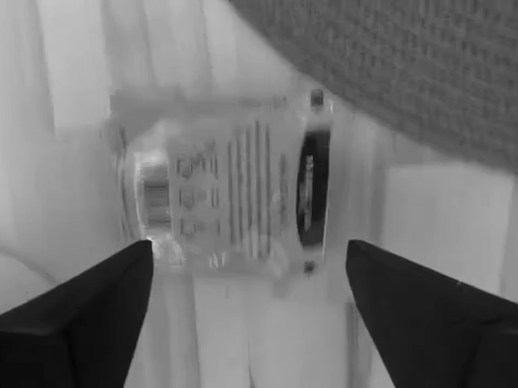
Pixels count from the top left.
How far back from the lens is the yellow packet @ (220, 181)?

11.5 cm.

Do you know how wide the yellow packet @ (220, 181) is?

7.1 cm.

